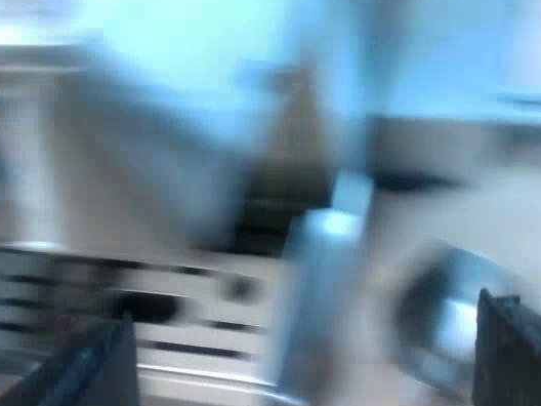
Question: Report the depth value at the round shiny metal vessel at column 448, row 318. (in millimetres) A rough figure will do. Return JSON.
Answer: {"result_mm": 372}

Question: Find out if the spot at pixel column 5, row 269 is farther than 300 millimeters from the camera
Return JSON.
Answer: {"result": true}

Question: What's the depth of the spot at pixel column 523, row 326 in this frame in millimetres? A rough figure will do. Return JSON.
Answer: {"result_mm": 93}

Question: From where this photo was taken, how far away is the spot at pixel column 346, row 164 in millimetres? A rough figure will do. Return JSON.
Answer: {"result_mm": 389}

